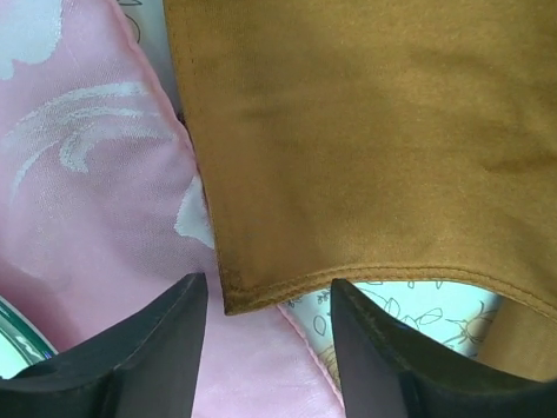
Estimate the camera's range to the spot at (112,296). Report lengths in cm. It's 16.3 cm away.
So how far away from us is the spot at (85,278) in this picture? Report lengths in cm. 16.0 cm.
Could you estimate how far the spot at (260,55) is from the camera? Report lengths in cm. The spot at (260,55) sits about 14.0 cm away.
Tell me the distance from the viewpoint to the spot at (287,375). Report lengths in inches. Roughly 6.5 in.
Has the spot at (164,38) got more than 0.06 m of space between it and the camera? Yes
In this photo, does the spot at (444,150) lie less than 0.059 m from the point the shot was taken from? No
